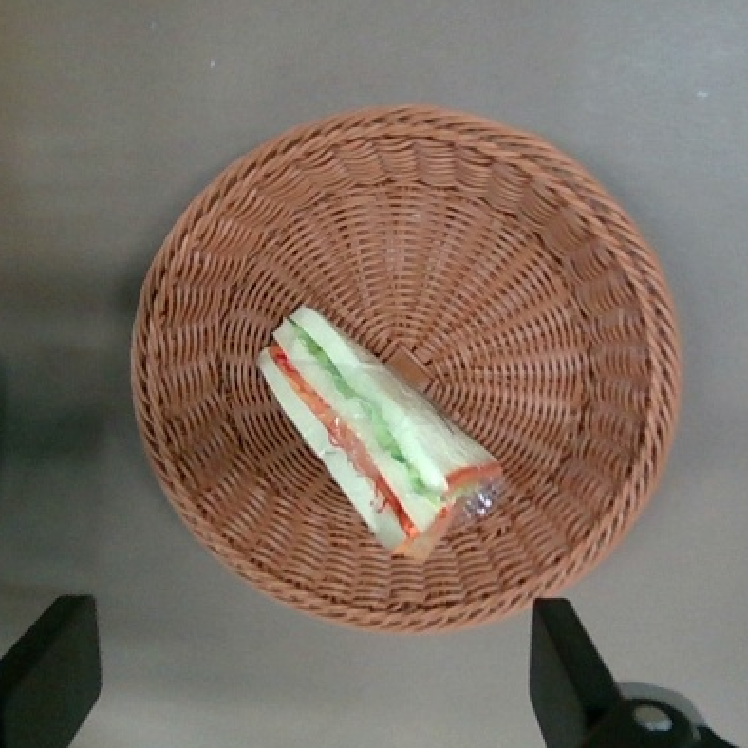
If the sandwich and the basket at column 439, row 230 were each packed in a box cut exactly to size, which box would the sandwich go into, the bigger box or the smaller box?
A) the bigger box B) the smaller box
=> B
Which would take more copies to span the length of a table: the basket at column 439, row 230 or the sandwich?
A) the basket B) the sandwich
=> B
